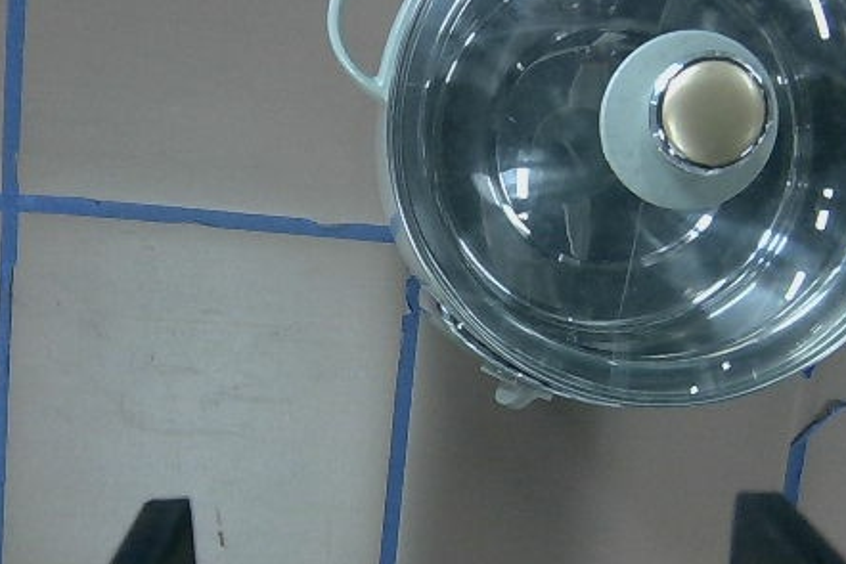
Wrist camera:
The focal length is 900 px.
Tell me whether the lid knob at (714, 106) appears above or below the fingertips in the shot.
The lid knob at (714, 106) appears above the fingertips in the shot.
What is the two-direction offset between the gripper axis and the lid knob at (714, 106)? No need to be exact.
Aligning the claw with the lid knob at (714, 106) in the gripper frame takes 10 centimetres right and 7 centimetres up.
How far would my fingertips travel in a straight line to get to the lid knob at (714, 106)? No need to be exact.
The fingertips are 22 centimetres from the lid knob at (714, 106).
